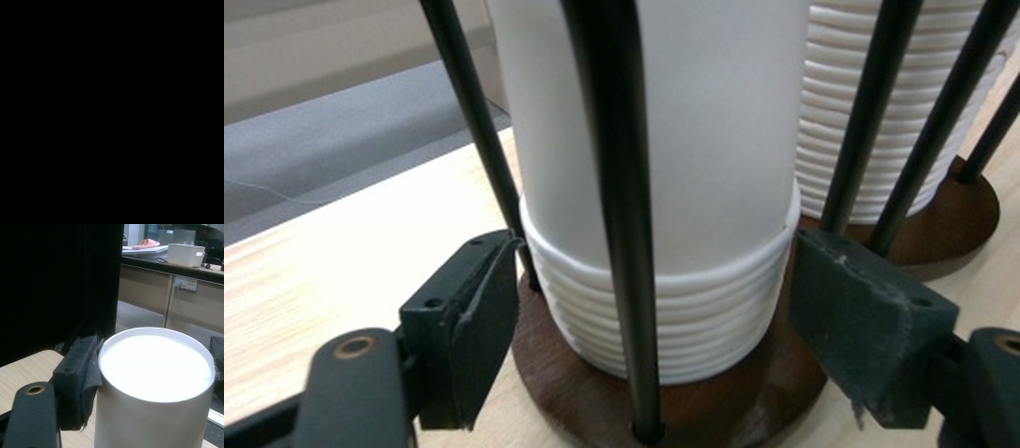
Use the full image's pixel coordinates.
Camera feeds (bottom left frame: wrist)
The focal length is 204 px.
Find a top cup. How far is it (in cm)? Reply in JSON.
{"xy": [154, 364], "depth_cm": 9.1}
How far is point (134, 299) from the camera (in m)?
2.038
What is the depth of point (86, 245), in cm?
115.0
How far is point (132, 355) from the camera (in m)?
0.095
